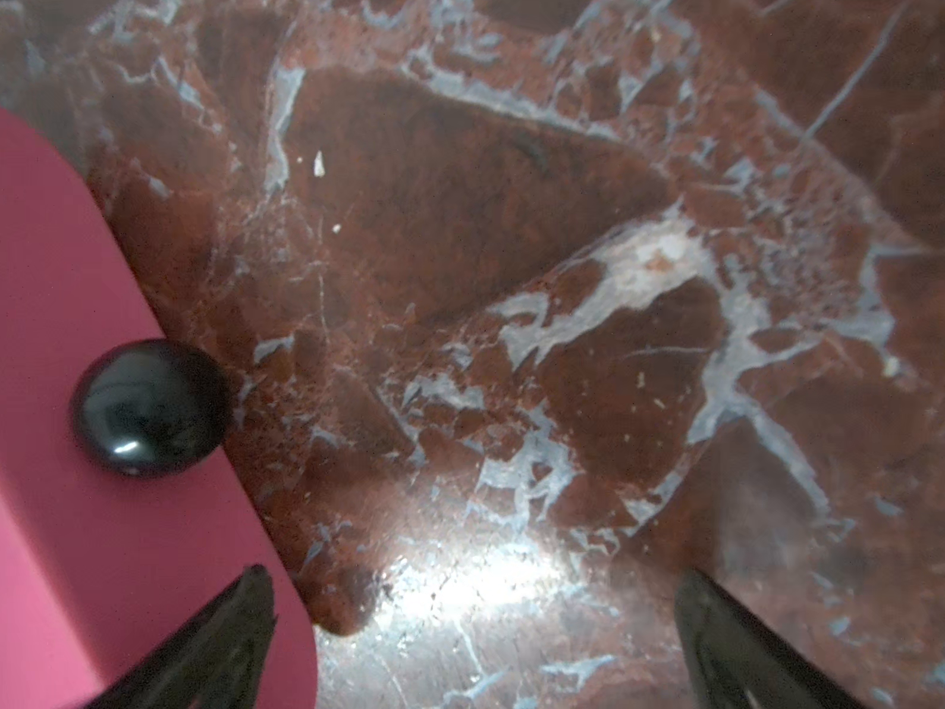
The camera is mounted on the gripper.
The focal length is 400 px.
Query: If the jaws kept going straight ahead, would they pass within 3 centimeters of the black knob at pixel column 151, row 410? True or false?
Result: False
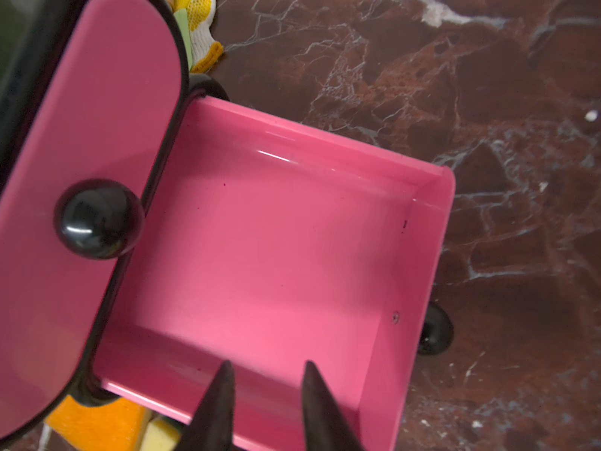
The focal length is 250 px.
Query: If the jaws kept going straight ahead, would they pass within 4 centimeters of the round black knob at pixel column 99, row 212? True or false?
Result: False
